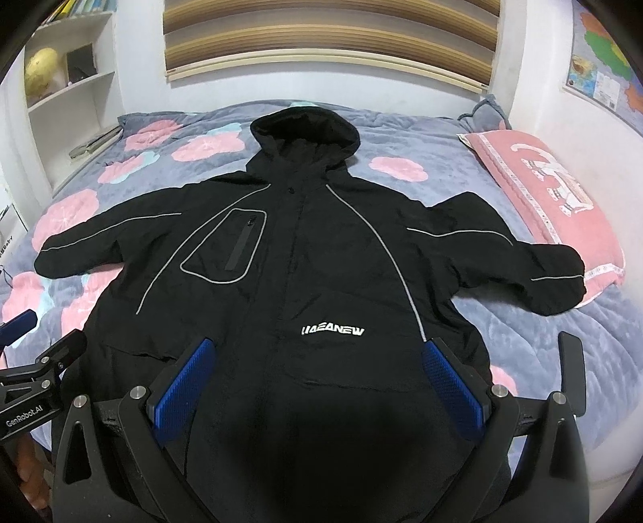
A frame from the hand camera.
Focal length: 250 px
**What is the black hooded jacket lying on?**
The jacket is lying on a bed with a blue-grey floral cover.

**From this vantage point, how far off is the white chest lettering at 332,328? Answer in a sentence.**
The white chest lettering at 332,328 lies at roughly 0.272 m from the camera.

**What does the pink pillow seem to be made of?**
The pink pillow seems to be made of soft fabric.

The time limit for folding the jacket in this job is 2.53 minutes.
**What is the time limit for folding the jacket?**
The time limit for folding the jacket is 2.53 minutes.

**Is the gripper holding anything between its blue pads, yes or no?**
No

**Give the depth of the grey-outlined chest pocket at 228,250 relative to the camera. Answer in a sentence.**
The grey-outlined chest pocket at 228,250 appears at a camera distance of 0.365 m.

